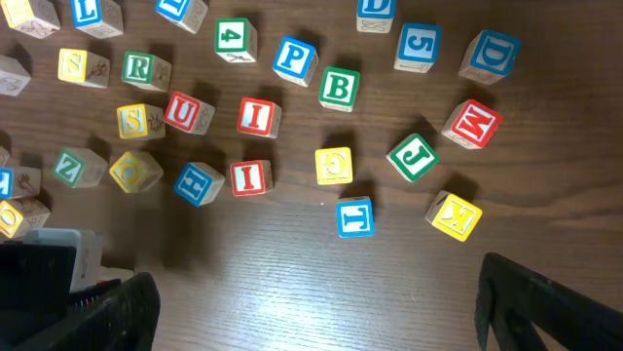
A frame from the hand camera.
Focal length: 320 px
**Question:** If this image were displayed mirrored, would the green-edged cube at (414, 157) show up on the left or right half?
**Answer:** left

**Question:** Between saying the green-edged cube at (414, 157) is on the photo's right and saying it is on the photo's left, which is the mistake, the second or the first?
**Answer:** the second

